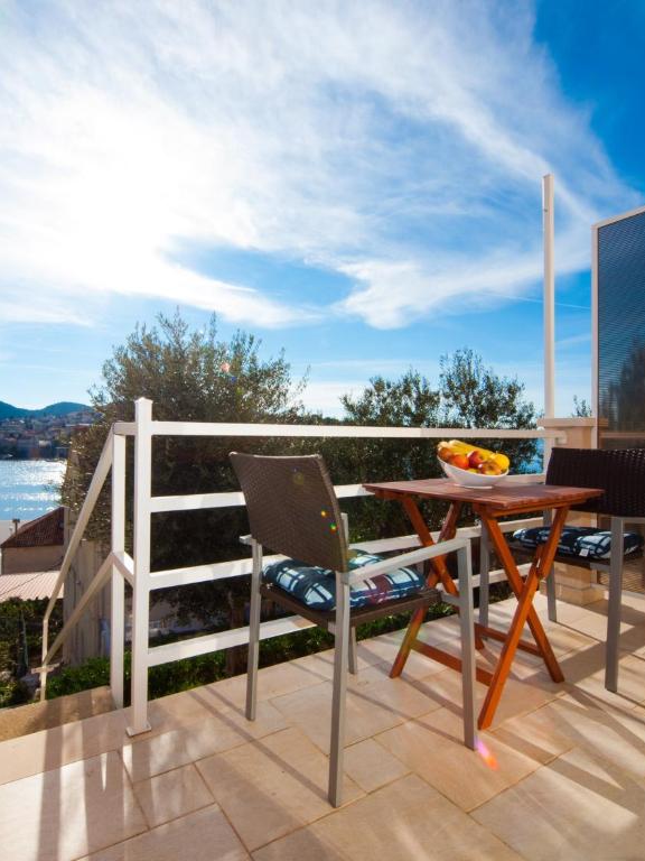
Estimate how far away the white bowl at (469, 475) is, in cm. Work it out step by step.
Edges: (439, 462), (507, 475)
Actual span ≈ 27.3 cm
Span in the image = √((507 − 439)² + (475 − 462)²) = 69 px
Focal length ≈ 490 px
Depth = focal length × actual span ÷ span in the image = 490 × 27.3 ÷ 69 = 193.9 cm
